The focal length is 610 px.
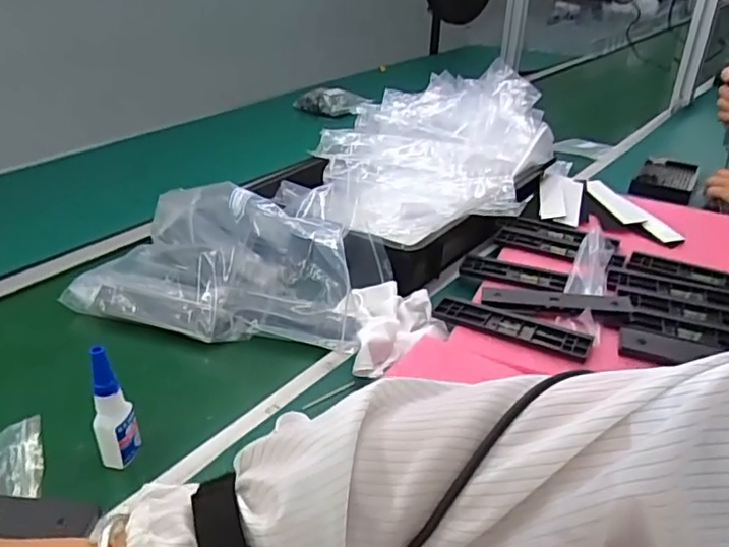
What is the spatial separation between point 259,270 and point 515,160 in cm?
42.6

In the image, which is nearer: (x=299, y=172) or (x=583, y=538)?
(x=583, y=538)

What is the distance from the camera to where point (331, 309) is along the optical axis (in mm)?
662

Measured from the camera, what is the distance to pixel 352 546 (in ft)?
0.976

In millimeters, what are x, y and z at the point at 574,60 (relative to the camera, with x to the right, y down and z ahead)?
(686, -695, 2001)

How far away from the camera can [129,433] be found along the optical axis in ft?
1.644

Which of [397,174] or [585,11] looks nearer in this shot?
[397,174]

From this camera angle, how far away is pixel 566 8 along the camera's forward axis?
2.595m

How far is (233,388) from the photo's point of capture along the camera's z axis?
0.660 meters

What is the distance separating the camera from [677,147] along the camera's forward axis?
1274mm

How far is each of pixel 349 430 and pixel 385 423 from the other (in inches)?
1.04

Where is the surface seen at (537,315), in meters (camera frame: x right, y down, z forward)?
(0.183, 0.045, 0.647)

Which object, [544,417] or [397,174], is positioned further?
[397,174]

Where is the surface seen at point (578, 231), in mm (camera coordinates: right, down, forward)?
(286, -57, 821)

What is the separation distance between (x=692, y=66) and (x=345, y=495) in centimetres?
151.9

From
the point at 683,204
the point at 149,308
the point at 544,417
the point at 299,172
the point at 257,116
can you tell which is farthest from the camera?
the point at 257,116

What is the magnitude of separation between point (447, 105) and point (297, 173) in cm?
25.7

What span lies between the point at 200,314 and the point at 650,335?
1.542 ft

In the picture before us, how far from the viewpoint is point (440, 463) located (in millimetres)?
299

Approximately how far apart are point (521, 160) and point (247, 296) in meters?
0.464

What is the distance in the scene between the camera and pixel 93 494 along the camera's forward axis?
0.475 metres

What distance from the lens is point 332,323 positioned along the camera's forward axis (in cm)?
64.9

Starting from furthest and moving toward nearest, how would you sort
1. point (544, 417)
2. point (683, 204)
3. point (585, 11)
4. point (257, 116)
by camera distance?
point (585, 11) > point (257, 116) > point (683, 204) > point (544, 417)
